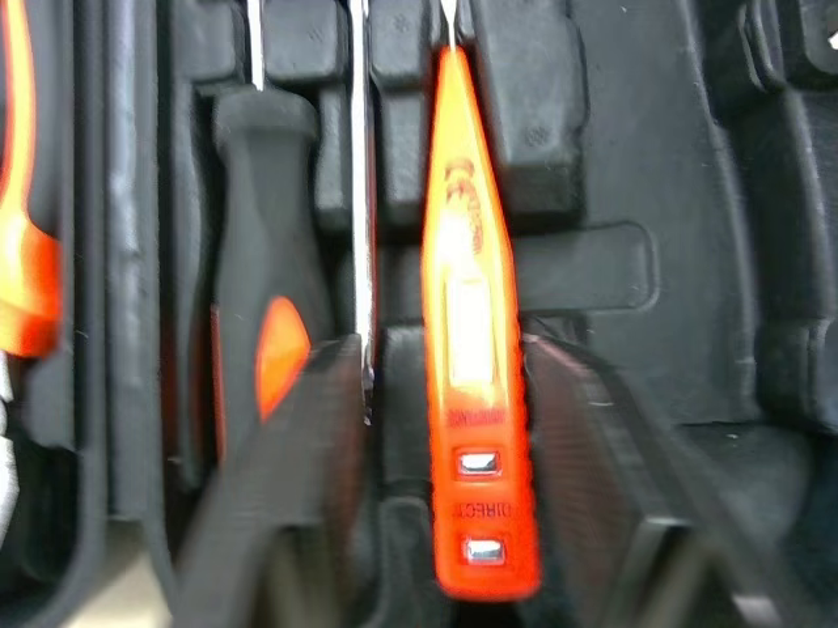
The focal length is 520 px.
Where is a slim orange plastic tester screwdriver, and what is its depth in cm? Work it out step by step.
Location: (472, 340)
Opposite edges: (422, 305), (516, 299)
Apparent span = sqrt((516 - 422)^2 + (305 - 299)^2) = 94 px
True span: about 1.8 cm
Depth = focal length * true span / apparent span = 520 * 1.8 / 94 = 10.0 cm
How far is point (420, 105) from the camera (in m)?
0.108
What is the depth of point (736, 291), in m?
0.115
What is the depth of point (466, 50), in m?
0.109
